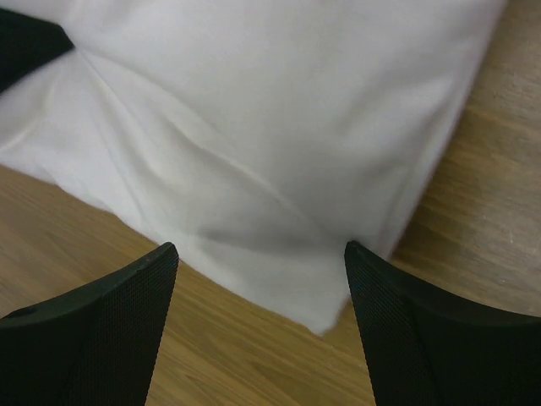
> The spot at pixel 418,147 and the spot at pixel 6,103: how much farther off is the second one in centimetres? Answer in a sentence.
My estimate is 6.4 centimetres.
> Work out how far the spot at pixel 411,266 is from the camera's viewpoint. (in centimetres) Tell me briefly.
Looks like 14.9 centimetres.
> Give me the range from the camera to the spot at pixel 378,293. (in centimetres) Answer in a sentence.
I'd say 10.2 centimetres.
